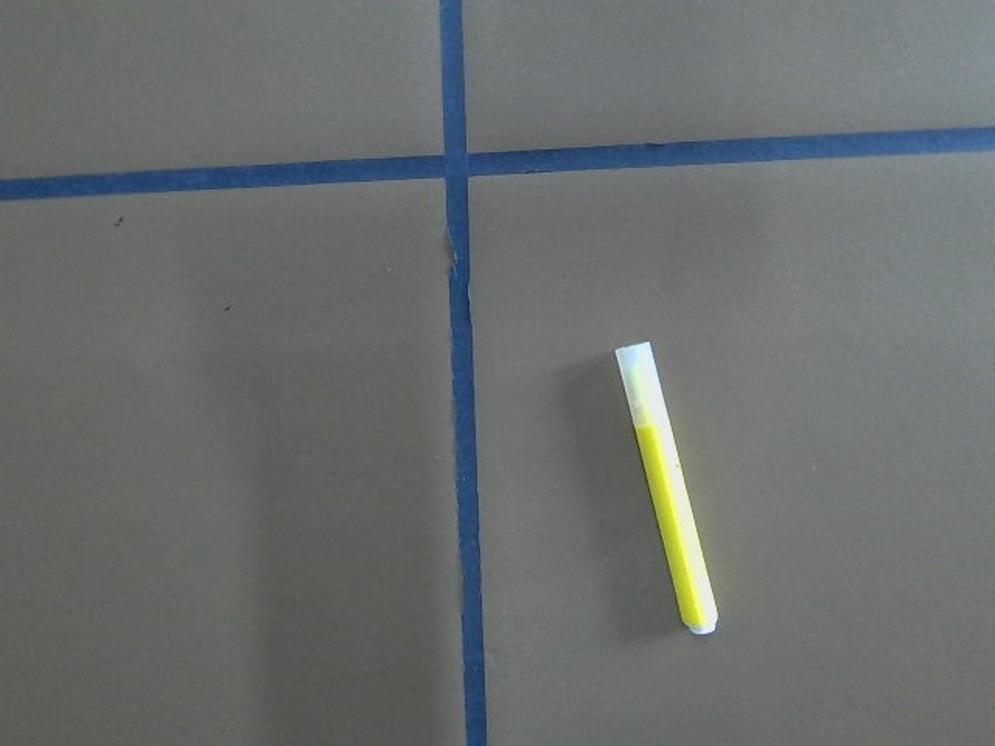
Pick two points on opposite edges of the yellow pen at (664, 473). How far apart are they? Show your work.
Actual size ≈ 13.5 cm
Endpoints: (632, 345), (704, 633)
Size in pixels = √((704 − 632)² + (633 − 345)²) = 297 px
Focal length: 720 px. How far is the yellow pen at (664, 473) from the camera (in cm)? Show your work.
Distance = focal length × actual size ÷ size in pixels = 720 × 13.5 ÷ 297 = 32.7 cm
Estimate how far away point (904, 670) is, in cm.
32.6
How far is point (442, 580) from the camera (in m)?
0.337
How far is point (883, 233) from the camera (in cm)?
31.4
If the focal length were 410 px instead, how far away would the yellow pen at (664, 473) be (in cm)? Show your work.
Distance = focal length × actual size ÷ size in pixels = 410 × 13.5 ÷ 297 = 18.6 cm
